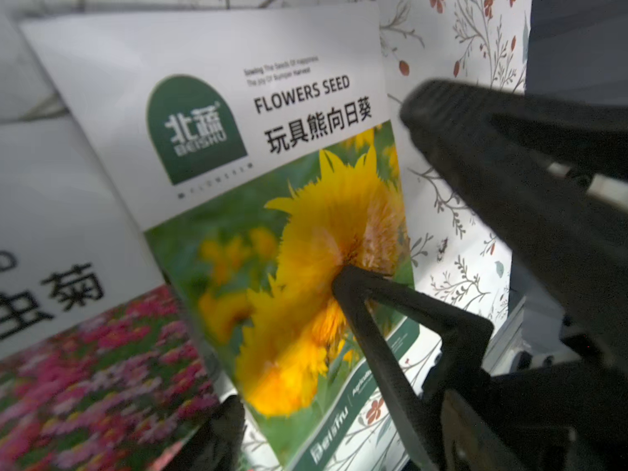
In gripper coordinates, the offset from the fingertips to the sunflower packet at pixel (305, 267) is 1.3 centimeters to the left, 3.1 centimeters up and 3.6 centimeters forward.
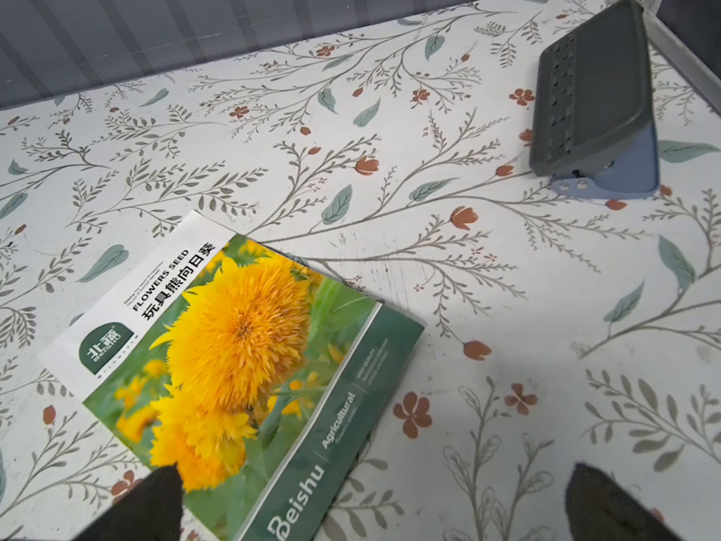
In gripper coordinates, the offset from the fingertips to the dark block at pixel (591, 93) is 11.6 centimeters to the right, 6.8 centimeters up and 17.6 centimeters forward.
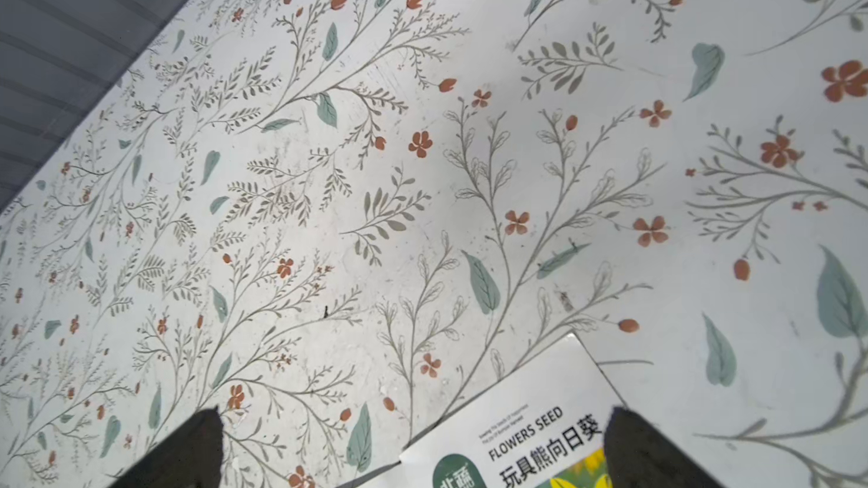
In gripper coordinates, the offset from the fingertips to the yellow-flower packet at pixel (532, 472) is 5.2 centimeters to the right, 10.1 centimeters down and 5.3 centimeters forward.
